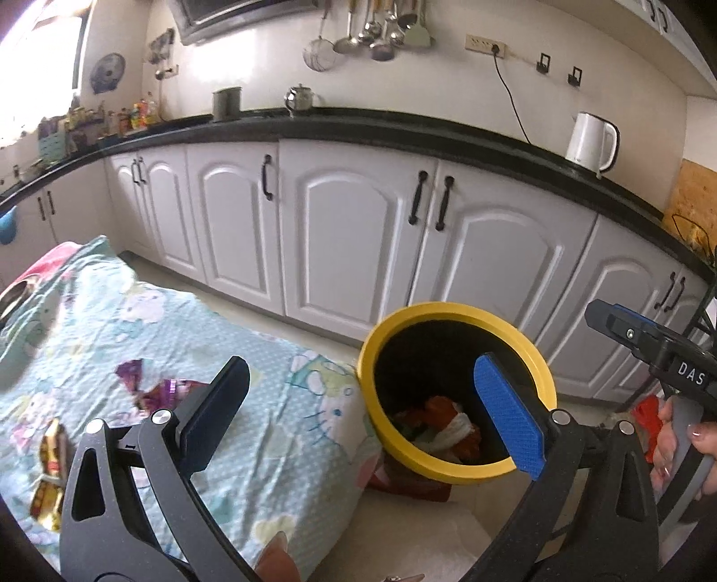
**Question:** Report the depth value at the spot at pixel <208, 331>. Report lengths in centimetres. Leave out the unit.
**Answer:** 26.3

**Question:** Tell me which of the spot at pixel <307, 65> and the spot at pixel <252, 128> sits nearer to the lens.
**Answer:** spot at pixel <252, 128>

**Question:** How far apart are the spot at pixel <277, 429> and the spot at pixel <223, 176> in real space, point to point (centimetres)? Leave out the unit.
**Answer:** 77.8

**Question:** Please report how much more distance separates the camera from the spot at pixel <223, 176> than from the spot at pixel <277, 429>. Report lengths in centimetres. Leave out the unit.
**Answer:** 53.5

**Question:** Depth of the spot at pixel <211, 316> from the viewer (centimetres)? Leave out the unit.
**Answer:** 28.2

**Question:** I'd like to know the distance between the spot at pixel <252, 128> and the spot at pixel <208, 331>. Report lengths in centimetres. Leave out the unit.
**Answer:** 58.0

